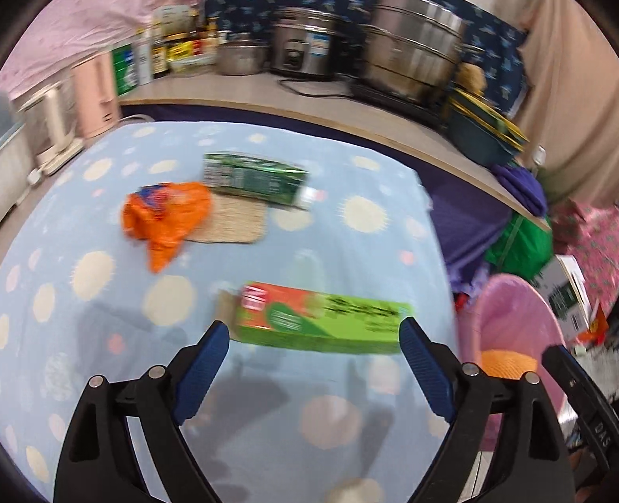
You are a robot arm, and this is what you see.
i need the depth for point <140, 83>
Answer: Approximately 54.7 cm.
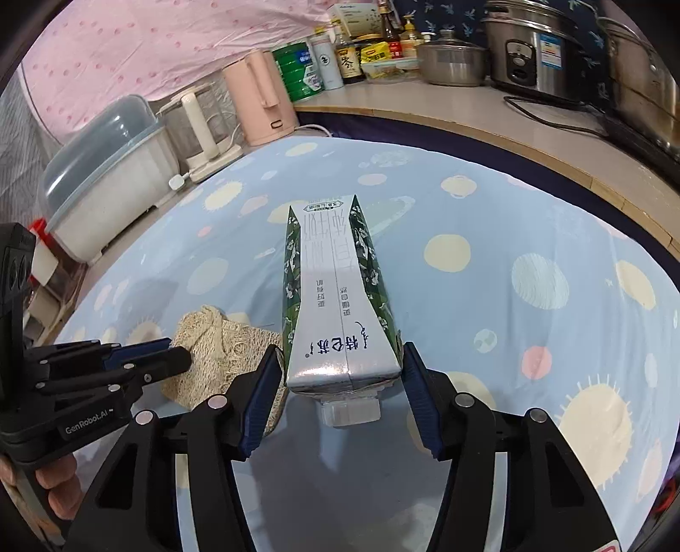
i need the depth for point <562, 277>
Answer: Approximately 13.5 cm.
